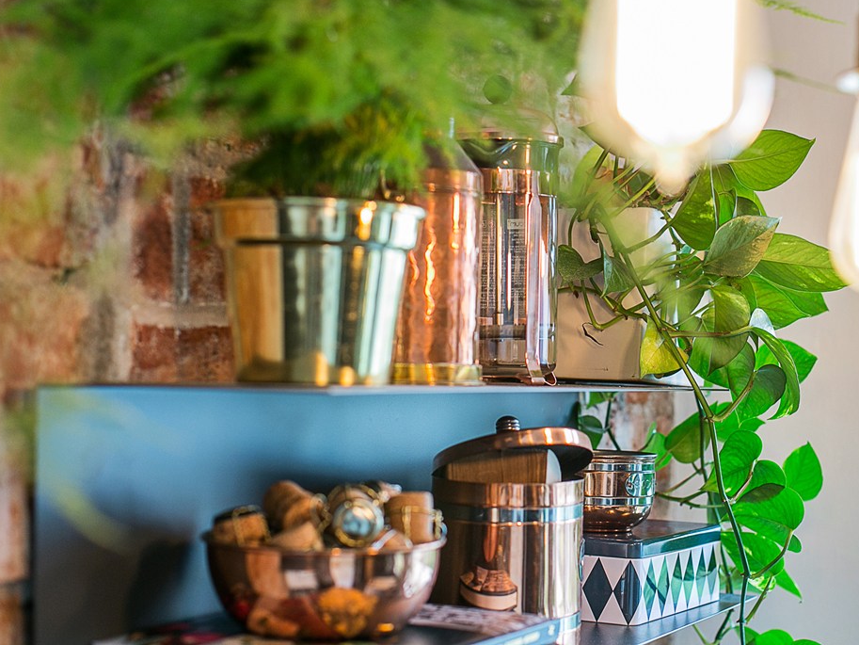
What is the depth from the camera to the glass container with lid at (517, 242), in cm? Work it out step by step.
Edge pixels: (511, 136), (511, 381)
Real size across the view ≈ 24.9 cm
Apparent size = 381 - 136 = 245 px
Focal length ≈ 1160 px
Depth = focal length × real size / apparent size = 1160 × 24.9 / 245 = 117.9 cm
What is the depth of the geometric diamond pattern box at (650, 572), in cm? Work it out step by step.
Edge pixels: (582, 572), (718, 572)
Real size across the view ≈ 16.2 cm
Apparent size = 718 - 582 = 136 px
Depth = focal length × real size / apparent size = 1160 × 16.2 / 136 = 138.2 cm
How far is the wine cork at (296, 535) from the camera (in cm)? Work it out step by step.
Edge pixels: (271, 545), (316, 527)
Real size across the view ≈ 3.3 cm
Apparent size = √((316 - 271)² + (545 - 527)²) = 48 px
Depth = focal length × real size / apparent size = 1160 × 3.3 / 48 = 79.8 cm
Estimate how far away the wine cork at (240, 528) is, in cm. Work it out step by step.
Edge pixels: (210, 530), (269, 530)
Real size across the view ≈ 4.1 cm
Apparent size = 269 - 210 = 59 px
Depth = focal length × real size / apparent size = 1160 × 4.1 / 59 = 80.6 cm
